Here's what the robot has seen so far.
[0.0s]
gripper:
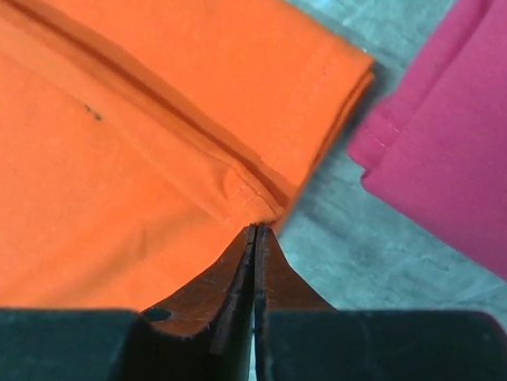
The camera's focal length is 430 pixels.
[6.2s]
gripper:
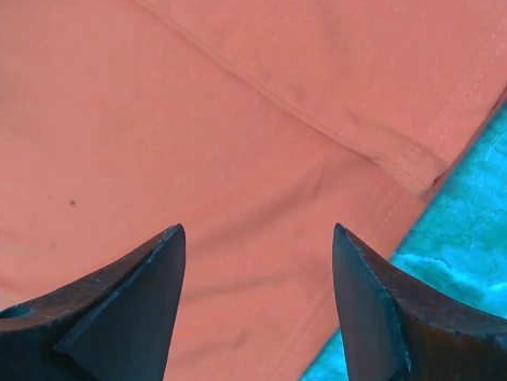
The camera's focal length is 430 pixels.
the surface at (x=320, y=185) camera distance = 224 millimeters.
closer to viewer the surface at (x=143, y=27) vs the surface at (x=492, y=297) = The surface at (x=492, y=297).
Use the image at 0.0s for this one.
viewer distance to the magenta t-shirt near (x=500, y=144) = 123 millimeters.
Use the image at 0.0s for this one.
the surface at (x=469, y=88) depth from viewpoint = 122 millimeters.
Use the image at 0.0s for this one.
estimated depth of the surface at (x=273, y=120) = 162 millimeters.
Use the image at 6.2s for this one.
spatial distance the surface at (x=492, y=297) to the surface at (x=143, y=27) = 244 millimeters.
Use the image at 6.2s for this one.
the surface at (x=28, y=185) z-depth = 311 millimeters.
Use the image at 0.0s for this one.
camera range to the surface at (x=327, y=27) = 153 millimeters.
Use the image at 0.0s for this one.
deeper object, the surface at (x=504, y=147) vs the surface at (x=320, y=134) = The surface at (x=320, y=134).
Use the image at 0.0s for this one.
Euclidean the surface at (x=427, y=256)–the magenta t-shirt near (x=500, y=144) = 61 millimeters.
